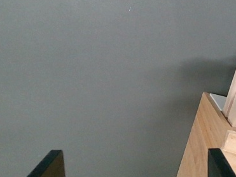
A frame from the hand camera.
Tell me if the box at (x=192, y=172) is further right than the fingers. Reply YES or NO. YES
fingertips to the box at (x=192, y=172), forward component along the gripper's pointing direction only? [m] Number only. 0.334
